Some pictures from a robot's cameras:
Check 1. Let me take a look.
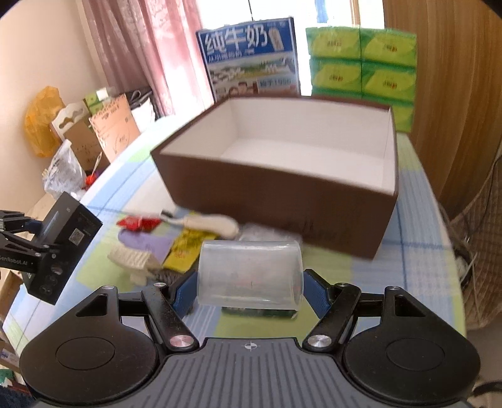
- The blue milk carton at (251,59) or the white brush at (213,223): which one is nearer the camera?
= white brush
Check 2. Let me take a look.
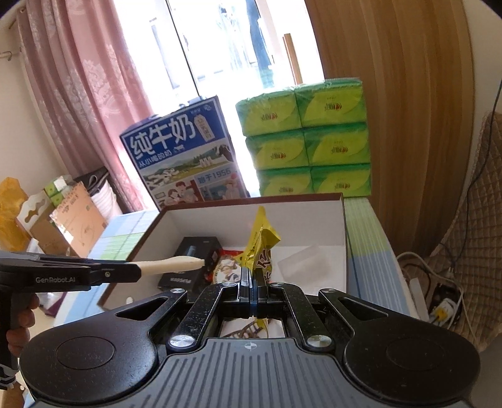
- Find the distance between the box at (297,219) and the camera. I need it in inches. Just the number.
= 15.2
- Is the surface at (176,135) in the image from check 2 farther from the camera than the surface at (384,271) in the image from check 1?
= Yes
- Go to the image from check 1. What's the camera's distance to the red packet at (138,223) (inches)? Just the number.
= 13.9
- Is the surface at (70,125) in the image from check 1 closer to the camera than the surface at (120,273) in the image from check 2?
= No
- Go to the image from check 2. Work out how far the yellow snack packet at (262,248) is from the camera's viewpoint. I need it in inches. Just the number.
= 4.9
